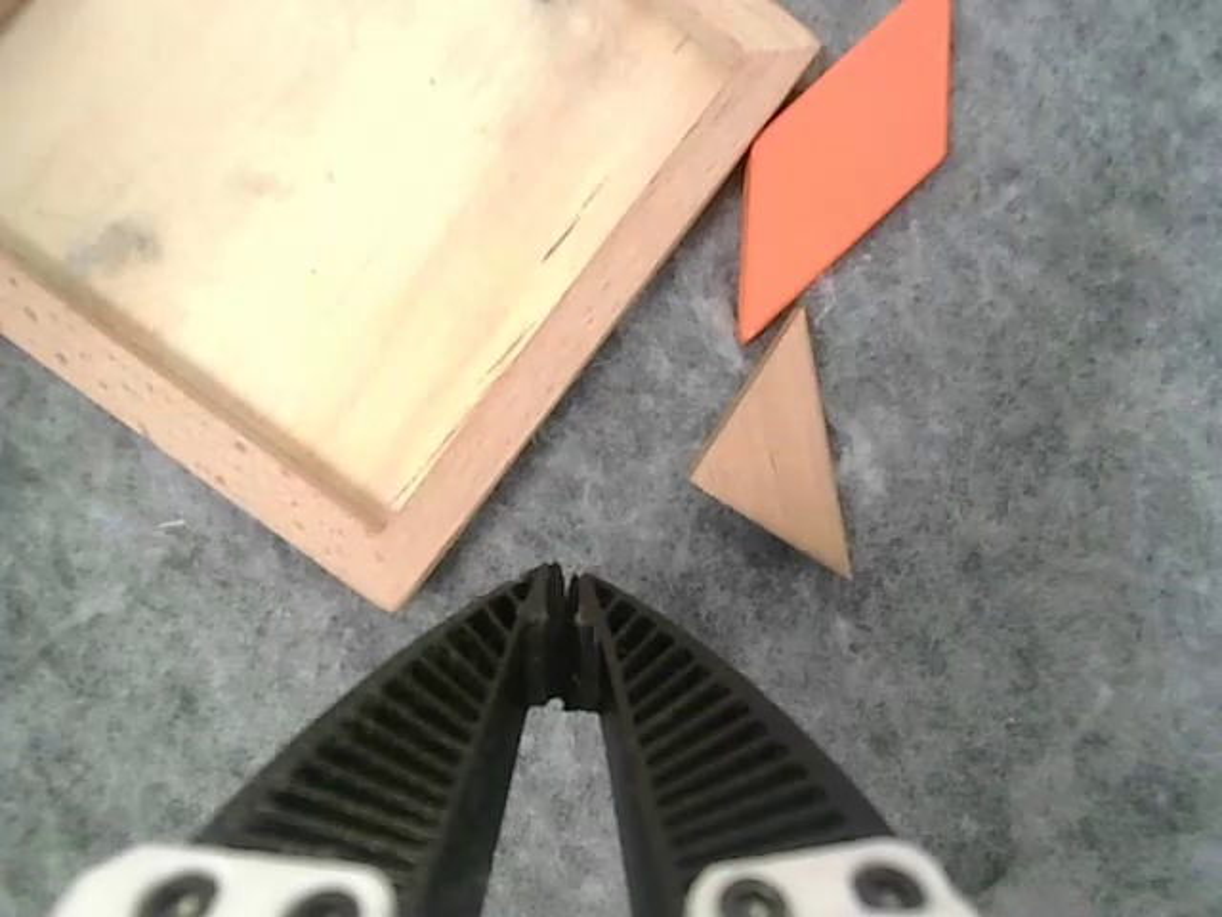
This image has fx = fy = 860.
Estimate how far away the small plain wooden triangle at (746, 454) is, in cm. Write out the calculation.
Real size: about 2.3 cm
Edges: (697, 463), (828, 439)
Size in pixels = sqrt((828 - 697)^2 + (463 - 439)^2) = 133 px
Distance from the camera = focal length * real size / size in pixels = 860 * 2.3 / 133 = 14.9 cm
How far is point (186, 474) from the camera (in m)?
0.148
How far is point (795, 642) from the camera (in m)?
0.157
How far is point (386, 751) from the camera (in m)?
0.093
